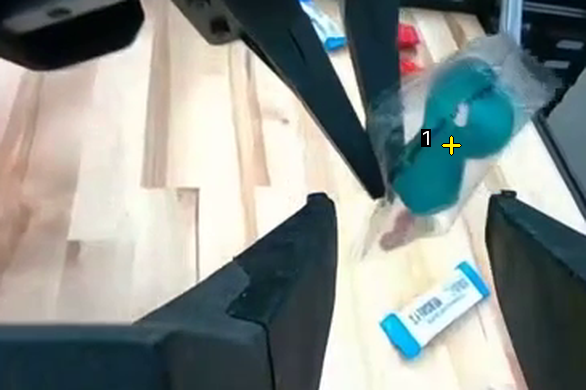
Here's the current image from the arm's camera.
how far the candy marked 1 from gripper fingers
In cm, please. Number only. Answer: 2.4
